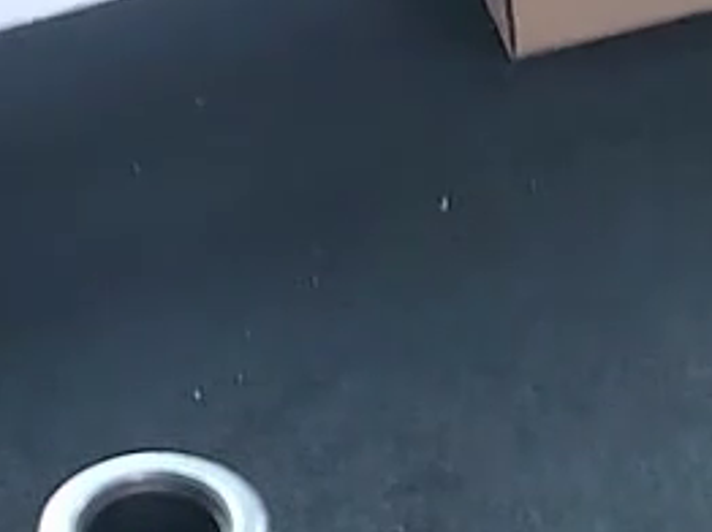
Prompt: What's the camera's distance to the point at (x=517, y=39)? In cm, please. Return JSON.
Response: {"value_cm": 38.0}

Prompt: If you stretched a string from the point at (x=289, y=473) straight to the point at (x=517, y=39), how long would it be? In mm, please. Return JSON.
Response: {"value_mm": 163}

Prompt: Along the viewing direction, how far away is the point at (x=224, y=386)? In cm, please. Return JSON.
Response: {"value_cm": 30.7}

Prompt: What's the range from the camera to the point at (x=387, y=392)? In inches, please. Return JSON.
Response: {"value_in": 11.7}

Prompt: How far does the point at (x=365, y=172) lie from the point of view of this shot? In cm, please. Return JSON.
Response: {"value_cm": 36.2}

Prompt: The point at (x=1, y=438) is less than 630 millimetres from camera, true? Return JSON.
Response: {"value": true}

